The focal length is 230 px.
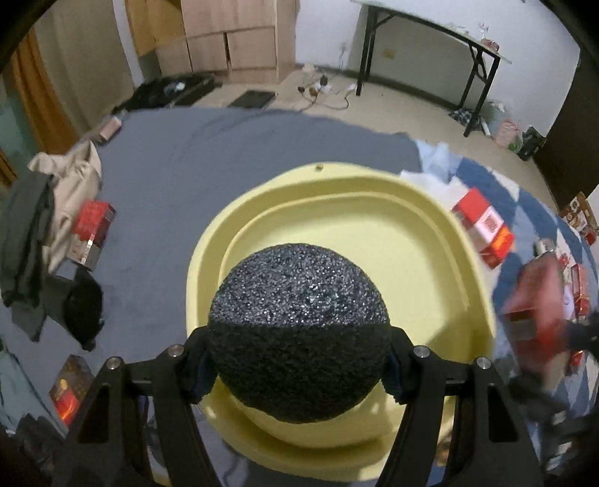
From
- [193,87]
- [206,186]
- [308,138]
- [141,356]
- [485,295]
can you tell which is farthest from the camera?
[193,87]

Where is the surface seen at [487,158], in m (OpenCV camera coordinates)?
(1.284, -0.605, 1.080)

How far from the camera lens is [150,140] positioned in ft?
0.98

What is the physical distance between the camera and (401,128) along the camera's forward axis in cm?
110.3

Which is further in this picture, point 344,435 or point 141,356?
point 141,356

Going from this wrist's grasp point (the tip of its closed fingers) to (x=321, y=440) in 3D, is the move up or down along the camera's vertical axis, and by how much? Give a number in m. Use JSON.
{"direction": "down", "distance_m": 0.105}

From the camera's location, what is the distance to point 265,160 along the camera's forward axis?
272 millimetres

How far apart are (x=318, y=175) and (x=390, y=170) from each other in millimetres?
128

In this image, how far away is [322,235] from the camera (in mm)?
207

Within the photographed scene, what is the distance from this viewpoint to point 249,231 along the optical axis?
0.20 m

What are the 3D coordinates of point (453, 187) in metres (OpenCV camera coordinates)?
(0.199, -0.077, 0.240)

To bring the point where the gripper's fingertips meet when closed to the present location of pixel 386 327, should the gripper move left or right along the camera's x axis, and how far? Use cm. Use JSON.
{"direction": "right", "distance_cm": 3.4}

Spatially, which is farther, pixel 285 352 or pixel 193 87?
pixel 193 87

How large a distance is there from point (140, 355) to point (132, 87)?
2.05 meters

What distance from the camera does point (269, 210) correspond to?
0.675 ft

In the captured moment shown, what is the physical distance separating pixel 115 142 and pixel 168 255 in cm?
30.9

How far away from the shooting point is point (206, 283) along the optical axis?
167 mm

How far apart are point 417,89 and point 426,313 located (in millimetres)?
1989

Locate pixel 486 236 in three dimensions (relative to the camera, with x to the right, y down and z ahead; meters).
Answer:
(0.195, -0.011, 0.179)

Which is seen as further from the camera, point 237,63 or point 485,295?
point 237,63

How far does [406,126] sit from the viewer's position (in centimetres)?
112.4

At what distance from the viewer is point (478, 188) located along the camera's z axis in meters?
0.25

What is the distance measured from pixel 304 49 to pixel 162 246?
1.95m

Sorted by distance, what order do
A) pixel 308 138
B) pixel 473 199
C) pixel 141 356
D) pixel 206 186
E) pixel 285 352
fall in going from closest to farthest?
pixel 285 352
pixel 141 356
pixel 473 199
pixel 206 186
pixel 308 138

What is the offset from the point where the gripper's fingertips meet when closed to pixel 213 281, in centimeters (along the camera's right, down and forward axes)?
(-6.7, -0.7, 4.4)

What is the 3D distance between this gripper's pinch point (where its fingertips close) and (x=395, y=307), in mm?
98

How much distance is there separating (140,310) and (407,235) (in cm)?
27.7
